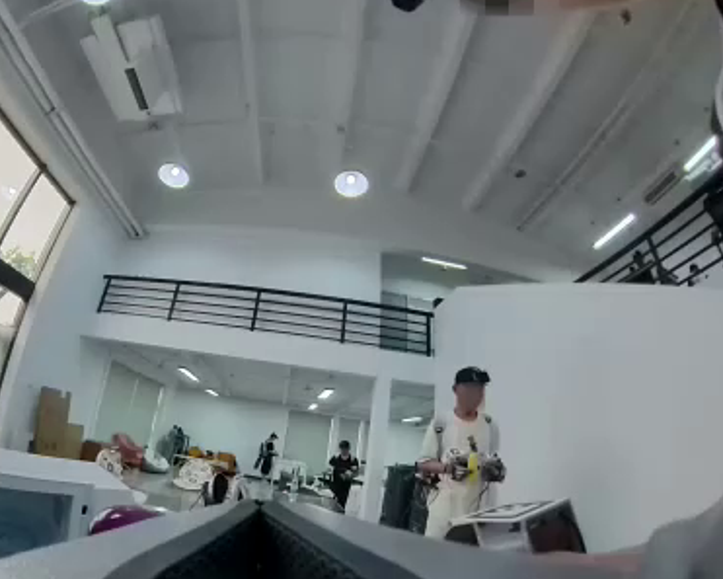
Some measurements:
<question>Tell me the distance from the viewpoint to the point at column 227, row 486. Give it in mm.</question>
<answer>Around 1894 millimetres.</answer>
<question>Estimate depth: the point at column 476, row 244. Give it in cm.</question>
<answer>Around 597.4 centimetres.</answer>
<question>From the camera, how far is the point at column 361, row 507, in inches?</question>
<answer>Around 140.2 inches.</answer>
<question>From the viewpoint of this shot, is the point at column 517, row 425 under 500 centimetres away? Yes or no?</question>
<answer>Yes.</answer>
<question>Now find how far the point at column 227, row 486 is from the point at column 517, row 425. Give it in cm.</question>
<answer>Around 312.3 centimetres.</answer>
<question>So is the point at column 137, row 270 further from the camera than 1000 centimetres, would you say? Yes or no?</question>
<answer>No.</answer>
